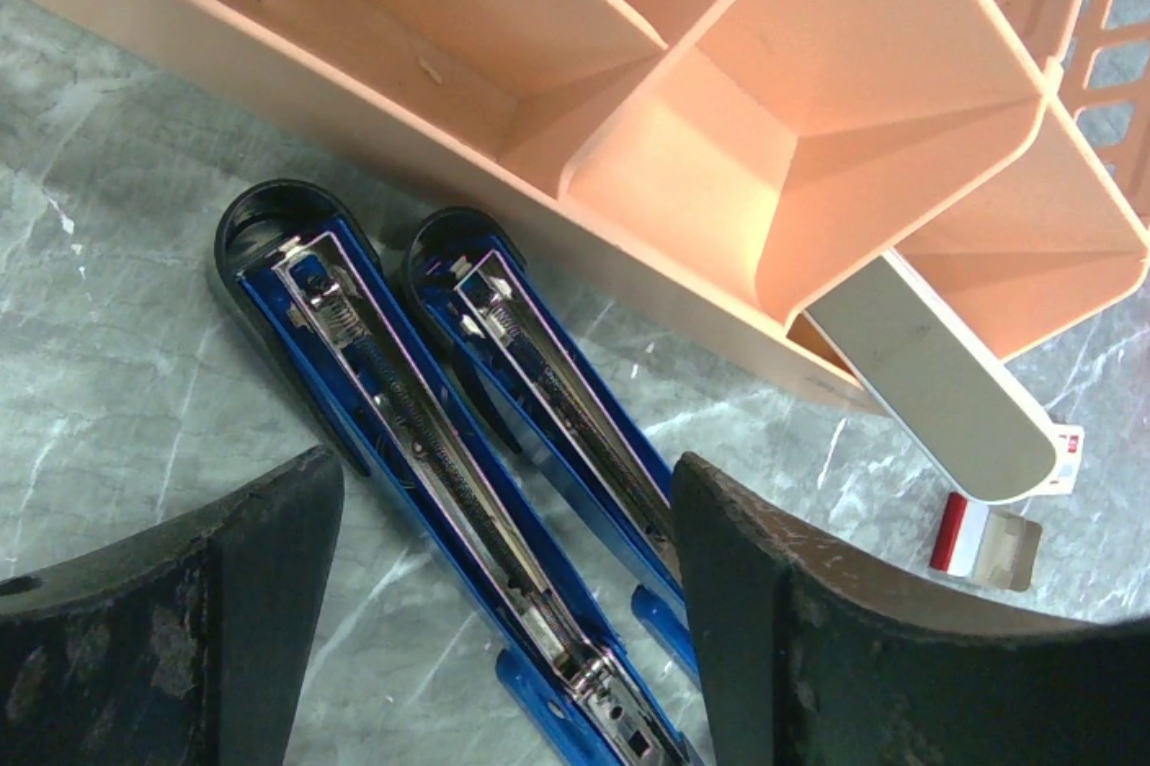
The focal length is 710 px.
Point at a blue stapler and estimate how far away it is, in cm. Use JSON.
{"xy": [541, 397], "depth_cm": 16.5}
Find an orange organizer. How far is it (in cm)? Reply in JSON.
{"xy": [714, 139], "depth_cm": 18.4}
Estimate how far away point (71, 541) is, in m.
0.139
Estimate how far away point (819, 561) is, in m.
0.088
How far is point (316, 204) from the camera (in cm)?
14.4
